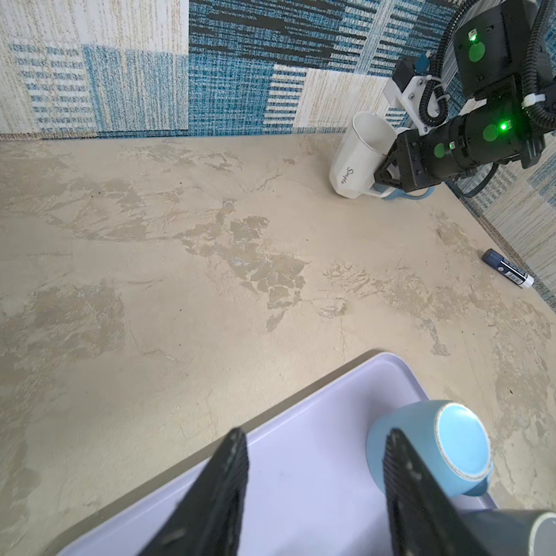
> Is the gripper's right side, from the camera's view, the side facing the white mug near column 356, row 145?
yes
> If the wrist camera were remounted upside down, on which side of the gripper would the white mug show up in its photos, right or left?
left
